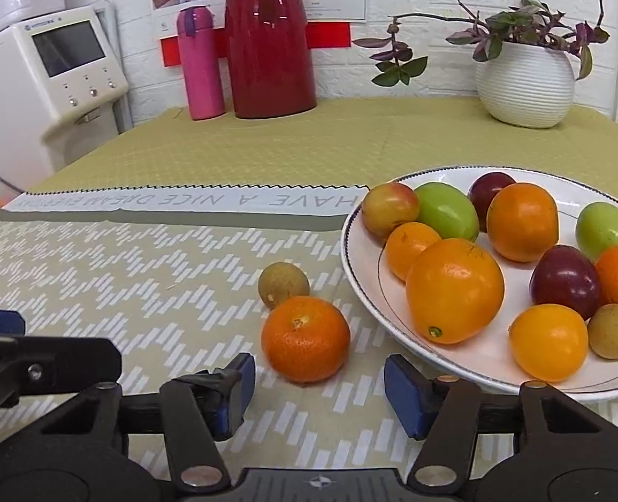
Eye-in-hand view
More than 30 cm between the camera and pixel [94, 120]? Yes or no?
yes
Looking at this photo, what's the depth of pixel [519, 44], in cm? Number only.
40.0
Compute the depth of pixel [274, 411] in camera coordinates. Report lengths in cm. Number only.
15.6
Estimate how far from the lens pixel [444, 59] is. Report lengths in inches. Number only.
22.8
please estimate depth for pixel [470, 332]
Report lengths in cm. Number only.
15.2
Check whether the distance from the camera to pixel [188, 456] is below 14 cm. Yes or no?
yes
